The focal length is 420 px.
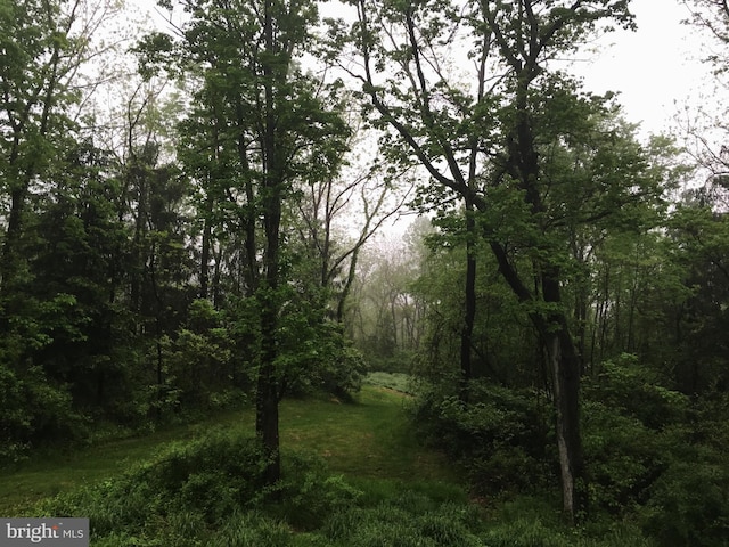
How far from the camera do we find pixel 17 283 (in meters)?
10.3

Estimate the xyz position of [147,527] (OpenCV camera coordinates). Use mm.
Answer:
(-2744, 3205, 5262)

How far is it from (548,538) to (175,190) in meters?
16.6

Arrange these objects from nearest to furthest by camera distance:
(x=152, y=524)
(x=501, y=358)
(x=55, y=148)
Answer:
(x=152, y=524)
(x=55, y=148)
(x=501, y=358)

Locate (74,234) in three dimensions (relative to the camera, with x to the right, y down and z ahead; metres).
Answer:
(-7.83, -1.06, 11.23)

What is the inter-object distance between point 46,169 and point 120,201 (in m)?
3.35

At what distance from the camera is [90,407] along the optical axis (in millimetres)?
11852

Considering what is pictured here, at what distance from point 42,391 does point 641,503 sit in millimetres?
12970

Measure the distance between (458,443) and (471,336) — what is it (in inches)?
123

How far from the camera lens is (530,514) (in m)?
7.30

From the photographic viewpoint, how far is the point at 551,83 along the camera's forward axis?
8.45 meters

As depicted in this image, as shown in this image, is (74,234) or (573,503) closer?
(573,503)

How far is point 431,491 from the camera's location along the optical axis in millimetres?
8336

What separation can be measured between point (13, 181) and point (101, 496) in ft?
25.7

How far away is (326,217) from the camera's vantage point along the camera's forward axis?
20828 millimetres

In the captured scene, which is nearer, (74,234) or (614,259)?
(74,234)

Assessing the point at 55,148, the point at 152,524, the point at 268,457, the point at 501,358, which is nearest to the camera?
the point at 152,524

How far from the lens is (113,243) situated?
42.1 ft

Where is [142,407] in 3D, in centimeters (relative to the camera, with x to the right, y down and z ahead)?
(-654, 395, 1228)

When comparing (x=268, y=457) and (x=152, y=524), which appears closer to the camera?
(x=152, y=524)

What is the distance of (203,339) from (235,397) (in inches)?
148

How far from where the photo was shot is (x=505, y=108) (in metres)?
7.74

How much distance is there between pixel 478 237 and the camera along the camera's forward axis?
7484mm
